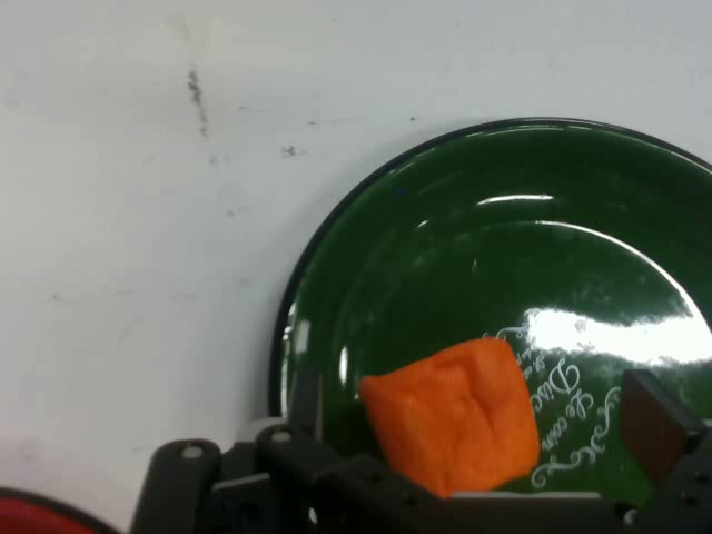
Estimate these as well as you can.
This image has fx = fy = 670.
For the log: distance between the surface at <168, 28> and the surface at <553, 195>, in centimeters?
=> 23.2 cm.
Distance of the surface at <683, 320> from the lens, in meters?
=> 0.317 m.
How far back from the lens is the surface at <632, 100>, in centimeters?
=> 36.7 cm.
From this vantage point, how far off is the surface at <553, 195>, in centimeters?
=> 33.1 cm.
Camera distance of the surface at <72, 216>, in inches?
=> 13.6 in.
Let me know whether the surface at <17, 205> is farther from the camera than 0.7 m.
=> No.
